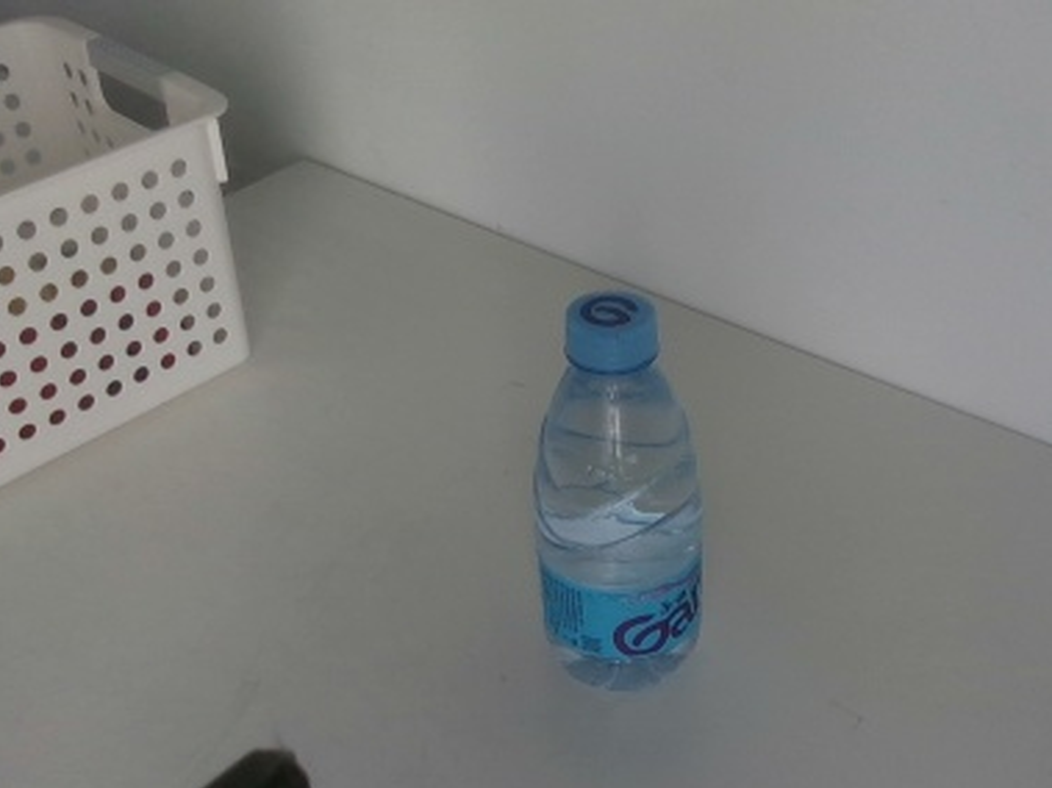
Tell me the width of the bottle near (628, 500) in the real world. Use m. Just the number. 0.061
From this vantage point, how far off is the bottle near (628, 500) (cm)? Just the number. 44.1
